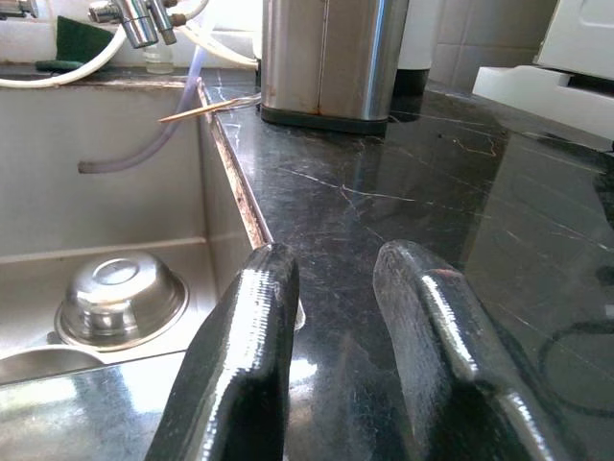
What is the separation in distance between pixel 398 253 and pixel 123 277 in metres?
0.43

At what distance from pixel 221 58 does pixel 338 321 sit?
0.41 m

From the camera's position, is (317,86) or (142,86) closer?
(317,86)

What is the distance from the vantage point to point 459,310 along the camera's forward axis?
0.215ft

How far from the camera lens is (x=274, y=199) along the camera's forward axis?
0.662ft

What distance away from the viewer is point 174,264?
51.4cm

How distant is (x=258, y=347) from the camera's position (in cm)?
6.0

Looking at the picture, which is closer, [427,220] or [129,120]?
[427,220]

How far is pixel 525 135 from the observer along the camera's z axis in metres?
0.36

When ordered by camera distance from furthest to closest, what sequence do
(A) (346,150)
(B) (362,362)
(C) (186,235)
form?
1. (C) (186,235)
2. (A) (346,150)
3. (B) (362,362)

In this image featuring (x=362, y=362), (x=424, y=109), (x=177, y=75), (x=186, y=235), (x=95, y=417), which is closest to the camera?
(x=95, y=417)

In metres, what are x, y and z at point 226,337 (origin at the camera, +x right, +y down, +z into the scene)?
(-0.013, 0.017, 0.062)

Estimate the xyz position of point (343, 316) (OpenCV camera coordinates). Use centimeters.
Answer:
(1.1, 2.9, 12.7)

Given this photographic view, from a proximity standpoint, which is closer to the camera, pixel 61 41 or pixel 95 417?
pixel 95 417

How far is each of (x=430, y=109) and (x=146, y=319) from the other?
1.291 ft

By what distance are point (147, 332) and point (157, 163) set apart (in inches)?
8.38

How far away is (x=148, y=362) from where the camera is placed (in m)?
0.10

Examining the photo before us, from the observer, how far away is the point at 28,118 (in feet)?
1.44

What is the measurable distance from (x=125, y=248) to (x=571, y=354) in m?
0.54

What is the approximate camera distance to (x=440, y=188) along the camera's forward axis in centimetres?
23.7

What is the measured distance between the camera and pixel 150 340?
426 mm

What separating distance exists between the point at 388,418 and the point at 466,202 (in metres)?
0.16

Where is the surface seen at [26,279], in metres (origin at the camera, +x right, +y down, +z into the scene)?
(-0.358, 0.063, 0.484)
